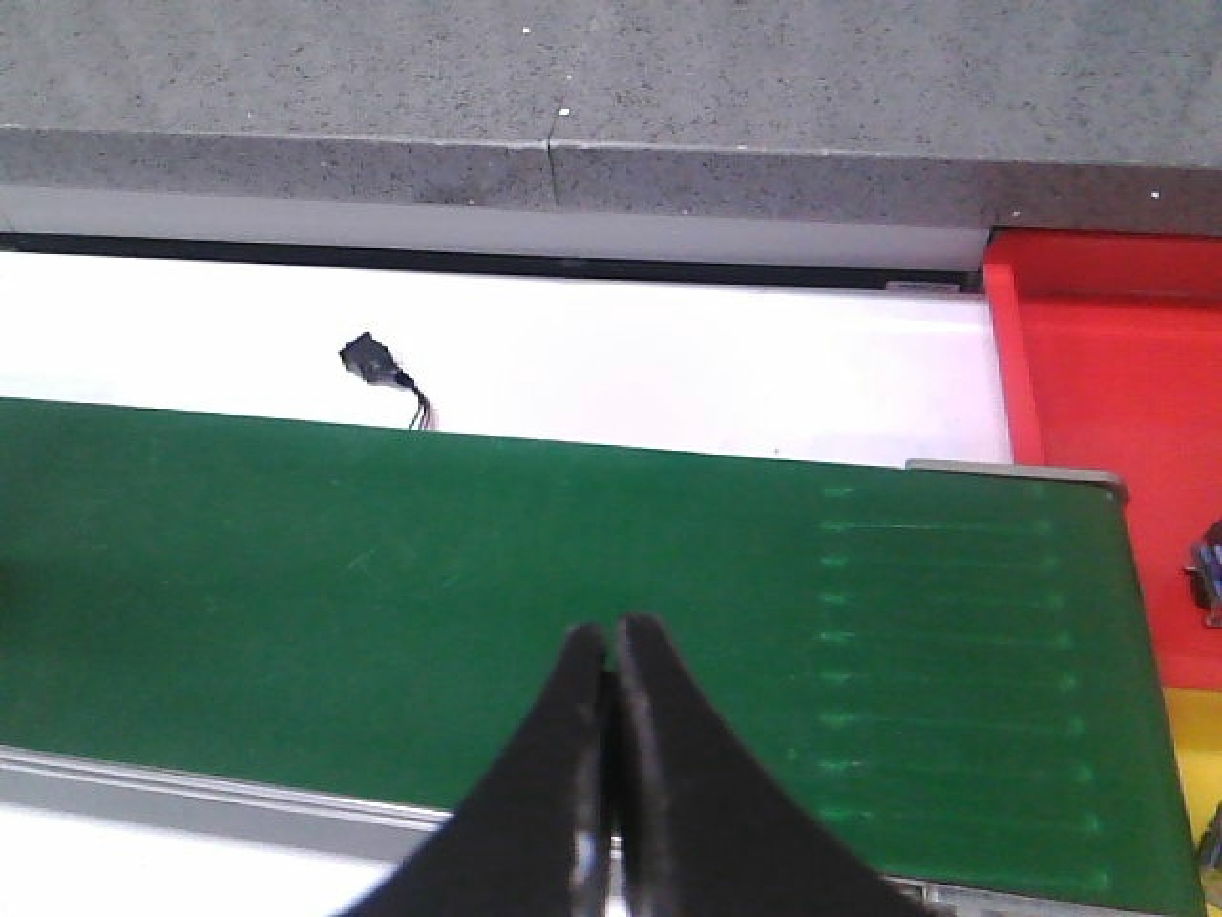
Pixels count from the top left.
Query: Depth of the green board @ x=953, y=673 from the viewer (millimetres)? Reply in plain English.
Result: The camera depth at the green board @ x=953, y=673 is 308 millimetres.
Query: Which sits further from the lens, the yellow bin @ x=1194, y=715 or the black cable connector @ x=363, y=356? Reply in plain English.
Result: Comparing how far the black cable connector @ x=363, y=356 and the yellow bin @ x=1194, y=715 are from the camera, the farther is the black cable connector.
